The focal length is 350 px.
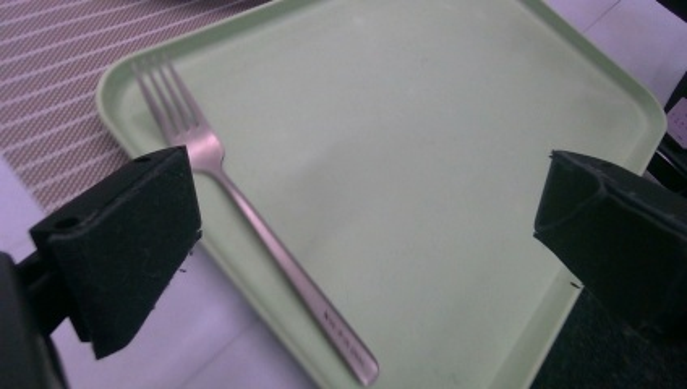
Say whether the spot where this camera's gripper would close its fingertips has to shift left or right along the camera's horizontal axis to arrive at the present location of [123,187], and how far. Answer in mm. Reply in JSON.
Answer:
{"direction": "left", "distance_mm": 47}

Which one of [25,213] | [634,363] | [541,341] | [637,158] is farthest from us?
[637,158]

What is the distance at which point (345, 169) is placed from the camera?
0.209 m

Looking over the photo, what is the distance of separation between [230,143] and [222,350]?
0.107 meters

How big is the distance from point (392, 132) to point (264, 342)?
147 millimetres

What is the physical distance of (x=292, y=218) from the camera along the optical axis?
0.614ft

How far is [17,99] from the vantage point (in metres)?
0.177

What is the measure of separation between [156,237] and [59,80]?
17.7 centimetres

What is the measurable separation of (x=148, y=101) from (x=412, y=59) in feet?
0.603

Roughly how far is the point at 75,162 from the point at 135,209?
5.59 inches

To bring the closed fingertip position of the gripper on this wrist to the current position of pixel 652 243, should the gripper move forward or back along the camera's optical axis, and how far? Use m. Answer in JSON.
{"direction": "back", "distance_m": 0.049}

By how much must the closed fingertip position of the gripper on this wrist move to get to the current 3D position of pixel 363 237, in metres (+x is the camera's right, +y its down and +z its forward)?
(0.006, 0.028, 0.086)

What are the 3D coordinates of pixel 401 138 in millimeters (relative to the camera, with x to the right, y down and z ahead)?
(38, -37, 231)

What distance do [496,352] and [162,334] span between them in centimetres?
16.4

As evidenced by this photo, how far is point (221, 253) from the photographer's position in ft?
0.553

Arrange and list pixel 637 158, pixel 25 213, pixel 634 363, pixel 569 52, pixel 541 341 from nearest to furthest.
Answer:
1. pixel 25 213
2. pixel 541 341
3. pixel 634 363
4. pixel 637 158
5. pixel 569 52

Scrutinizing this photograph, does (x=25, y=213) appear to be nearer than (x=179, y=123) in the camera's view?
Yes

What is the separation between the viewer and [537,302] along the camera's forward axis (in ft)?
0.673

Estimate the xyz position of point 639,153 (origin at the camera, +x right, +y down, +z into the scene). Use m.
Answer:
(0.246, -0.035, 0.291)

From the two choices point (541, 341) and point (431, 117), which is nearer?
point (541, 341)

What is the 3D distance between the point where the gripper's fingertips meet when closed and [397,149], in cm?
12.5

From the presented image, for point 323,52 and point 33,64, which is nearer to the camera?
point 33,64

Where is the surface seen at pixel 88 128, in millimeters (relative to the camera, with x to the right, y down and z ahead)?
(-133, -34, 181)

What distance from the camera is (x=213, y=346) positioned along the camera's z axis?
0.506 feet

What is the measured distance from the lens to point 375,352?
0.169 meters

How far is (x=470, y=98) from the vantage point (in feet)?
0.874

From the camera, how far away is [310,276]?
0.176 metres
